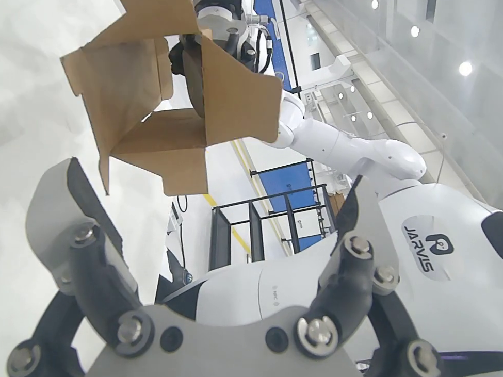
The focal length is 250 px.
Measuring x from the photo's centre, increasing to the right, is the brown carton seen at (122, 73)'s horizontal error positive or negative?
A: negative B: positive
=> A: negative
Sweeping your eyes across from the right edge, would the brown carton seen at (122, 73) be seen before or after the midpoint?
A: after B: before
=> A: after
